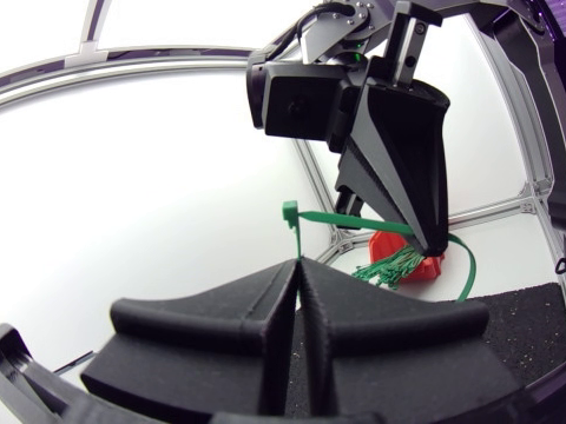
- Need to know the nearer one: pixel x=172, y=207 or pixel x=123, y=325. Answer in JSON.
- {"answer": "pixel x=123, y=325"}
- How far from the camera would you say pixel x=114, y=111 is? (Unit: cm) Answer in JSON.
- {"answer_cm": 54.5}
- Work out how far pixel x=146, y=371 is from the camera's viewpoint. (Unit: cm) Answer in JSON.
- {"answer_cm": 3.1}
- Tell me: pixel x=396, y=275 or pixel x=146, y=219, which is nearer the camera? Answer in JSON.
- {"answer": "pixel x=396, y=275"}
